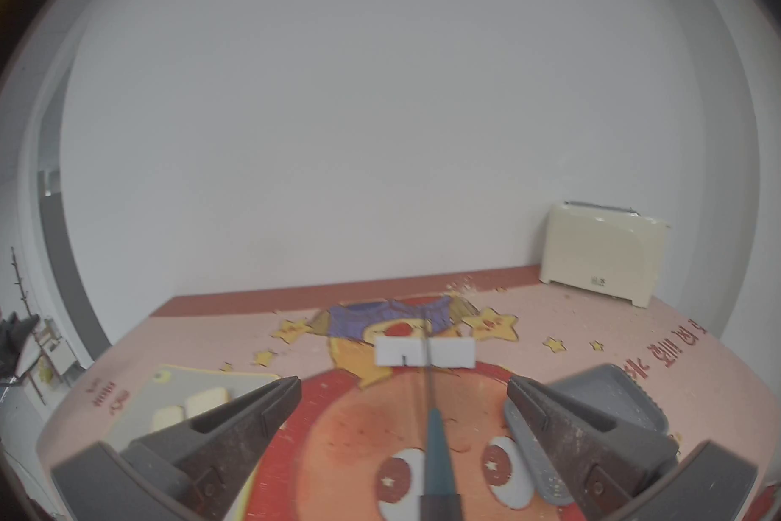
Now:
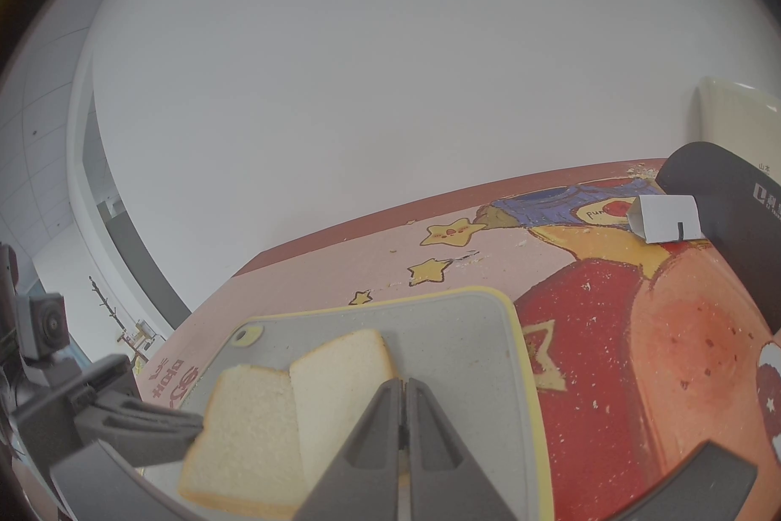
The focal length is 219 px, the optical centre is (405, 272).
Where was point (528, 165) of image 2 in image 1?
[376, 273]
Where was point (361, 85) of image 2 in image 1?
[262, 194]
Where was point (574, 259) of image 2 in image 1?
[332, 367]
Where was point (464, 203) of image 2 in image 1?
[317, 301]
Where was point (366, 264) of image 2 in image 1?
[237, 342]
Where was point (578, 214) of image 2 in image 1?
[366, 331]
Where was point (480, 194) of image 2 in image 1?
[332, 294]
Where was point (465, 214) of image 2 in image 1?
[308, 314]
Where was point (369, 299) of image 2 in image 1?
[230, 369]
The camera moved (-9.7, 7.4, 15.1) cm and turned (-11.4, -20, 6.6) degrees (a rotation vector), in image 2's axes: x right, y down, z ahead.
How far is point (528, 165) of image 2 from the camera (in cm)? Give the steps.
Match in image 1: (376, 273)
Lens distortion: too large to triangulate
Estimated depth ≈ 29.0 cm
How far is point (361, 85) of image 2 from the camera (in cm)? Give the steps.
Match in image 1: (262, 194)
Lens distortion: too large to triangulate
Estimated depth ≈ 26.6 cm
